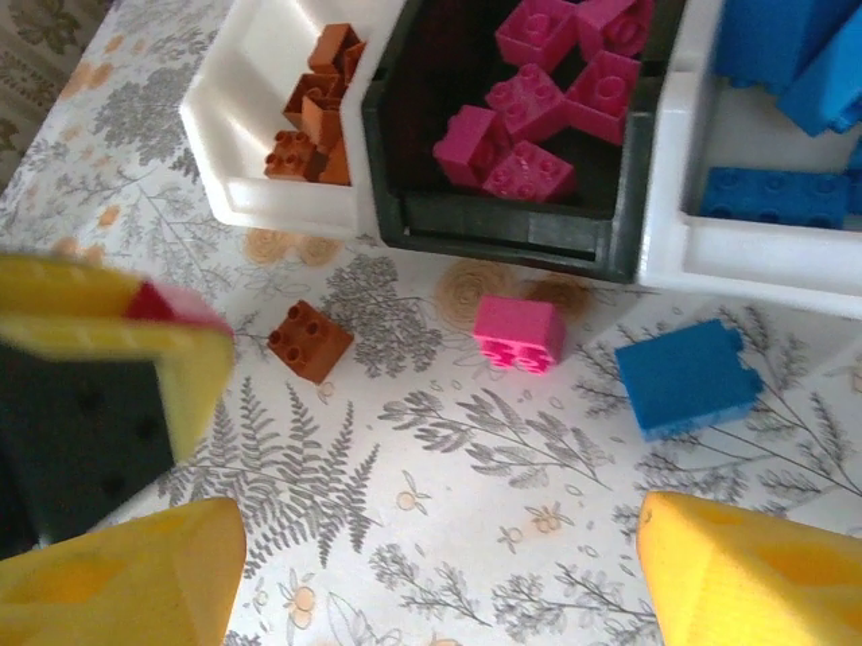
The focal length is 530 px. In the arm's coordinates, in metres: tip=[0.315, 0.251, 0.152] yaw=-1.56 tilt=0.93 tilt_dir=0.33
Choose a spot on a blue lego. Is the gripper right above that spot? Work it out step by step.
Blue lego: pixel (687, 380)
Going straight down, the gripper lands at: (574, 539)
Error right in the picture ≈ 0.051 m
Error up in the picture ≈ 0.049 m
Picture right, in the arm's axes = (cos(yaw), sin(yaw)) = (cos(-1.56), sin(-1.56)) = (0.011, -1.000)
Picture up, in the arm's axes = (-sin(yaw), cos(yaw)) = (1.000, 0.011)
Move = error right × picture right + error up × picture up = 0.051 × (0.011, -1.000) + 0.049 × (1.000, 0.011) = (0.050, -0.050) m
Goal = tip + move = (0.315, 0.251) + (0.050, -0.050) = (0.365, 0.201) m
Distance to move = √(0.050² + (-0.050)²) = 0.071 m
Lined up (within 0.02 m)? 0.071 ≥ 0.02, so no
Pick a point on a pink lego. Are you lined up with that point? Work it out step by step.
Pink lego: pixel (528, 100)
Going straight down, the gripper lands at: (574, 539)
Error right in the picture ≈ 0.008 m (measured parallel to the ground, though from here the point appears left of the landing spot)
Error up in the picture ≈ 0.202 m
Picture right, in the arm's axes = (cos(yaw), sin(yaw)) = (cos(-1.56), sin(-1.56)) = (0.011, -1.000)
Picture up, in the arm's axes = (-sin(yaw), cos(yaw)) = (1.000, 0.011)
Move = error right × picture right + error up × picture up = 0.008 × (0.011, -1.000) + 0.202 × (1.000, 0.011) = (0.202, -0.006) m
Goal = tip + move = (0.315, 0.251) + (0.202, -0.006) = (0.517, 0.245) m
Distance to move = √(0.202² + (-0.006)²) = 0.202 m
Lined up (within 0.02 m)? 0.202 ≥ 0.02, so no
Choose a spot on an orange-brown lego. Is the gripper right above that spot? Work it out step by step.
Orange-brown lego: pixel (306, 342)
Going straight down, the gripper lands at: (574, 539)
Error right in the picture ≈ -0.120 m
Error up in the picture ≈ 0.096 m
Picture right, in the arm's axes = (cos(yaw), sin(yaw)) = (cos(-1.56), sin(-1.56)) = (0.011, -1.000)
Picture up, in the arm's axes = (-sin(yaw), cos(yaw)) = (1.000, 0.011)
Move = error right × picture right + error up × picture up = -0.120 × (0.011, -1.000) + 0.096 × (1.000, 0.011) = (0.095, 0.121) m
Goal = tip + move = (0.315, 0.251) + (0.095, 0.121) = (0.410, 0.372) m
Distance to move = √(0.095² + 0.121²) = 0.154 m
Lined up (within 0.02 m)? 0.154 ≥ 0.02, so no
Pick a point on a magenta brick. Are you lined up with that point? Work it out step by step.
Magenta brick: pixel (600, 93)
Going straight down, the gripper lands at: (574, 539)
Error right in the picture ≈ 0.041 m
Error up in the picture ≈ 0.192 m
Picture right, in the arm's axes = (cos(yaw), sin(yaw)) = (cos(-1.56), sin(-1.56)) = (0.011, -1.000)
Picture up, in the arm's axes = (-sin(yaw), cos(yaw)) = (1.000, 0.011)
Move = error right × picture right + error up × picture up = 0.041 × (0.011, -1.000) + 0.192 × (1.000, 0.011) = (0.192, -0.039) m
Goal = tip + move = (0.315, 0.251) + (0.192, -0.039) = (0.507, 0.212) m
Distance to move = √(0.192² + (-0.039)²) = 0.196 m
Lined up (within 0.02 m)? 0.196 ≥ 0.02, so no
